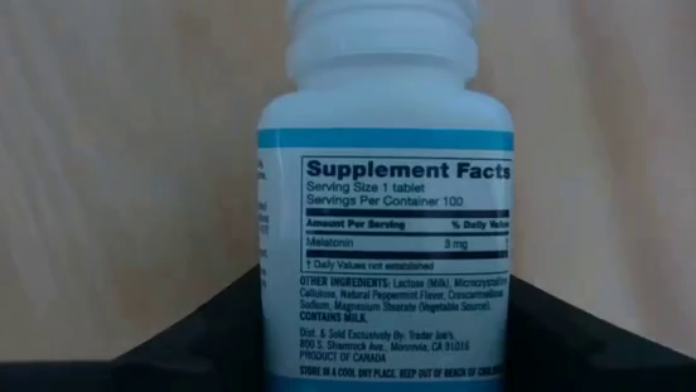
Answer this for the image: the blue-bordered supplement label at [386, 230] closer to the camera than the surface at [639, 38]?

yes

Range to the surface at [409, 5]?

7.4 centimetres

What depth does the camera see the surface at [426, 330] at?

6.8 centimetres

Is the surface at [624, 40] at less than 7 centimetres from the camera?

no

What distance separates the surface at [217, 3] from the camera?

11.5 centimetres

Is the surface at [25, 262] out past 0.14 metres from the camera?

no

